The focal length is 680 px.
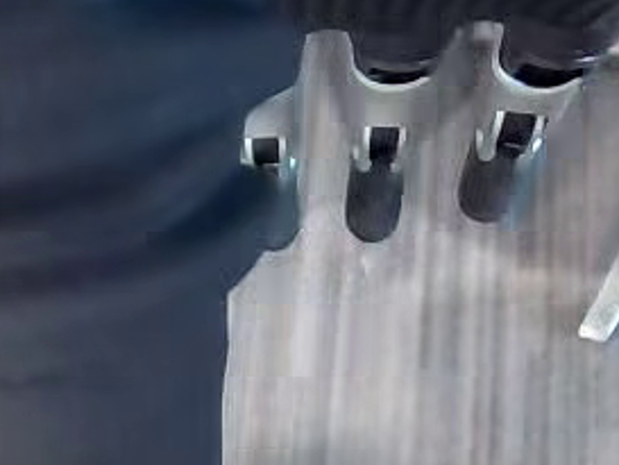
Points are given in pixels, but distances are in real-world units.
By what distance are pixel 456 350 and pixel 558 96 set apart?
1.555ft

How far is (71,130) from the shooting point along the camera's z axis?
0.259 ft

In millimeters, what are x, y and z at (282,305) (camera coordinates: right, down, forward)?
(-27, 74, 700)

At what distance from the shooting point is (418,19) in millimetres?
101

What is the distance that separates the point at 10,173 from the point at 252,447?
57.6 centimetres

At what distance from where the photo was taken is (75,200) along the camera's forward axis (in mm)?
108

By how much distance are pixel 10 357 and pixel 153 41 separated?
0.08 metres

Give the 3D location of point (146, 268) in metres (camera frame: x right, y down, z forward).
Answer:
(-0.022, 0.005, 0.095)

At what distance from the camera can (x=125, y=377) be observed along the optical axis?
13.6cm

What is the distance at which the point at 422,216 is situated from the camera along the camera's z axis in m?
0.69

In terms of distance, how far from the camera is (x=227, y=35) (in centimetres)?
8.2

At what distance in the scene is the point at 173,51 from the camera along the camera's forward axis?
0.257 feet

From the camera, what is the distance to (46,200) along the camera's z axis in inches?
4.34

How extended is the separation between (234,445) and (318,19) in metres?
0.60

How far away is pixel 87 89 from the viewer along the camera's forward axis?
0.08m

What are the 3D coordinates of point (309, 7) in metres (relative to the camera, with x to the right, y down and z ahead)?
(0.000, -0.028, 0.094)
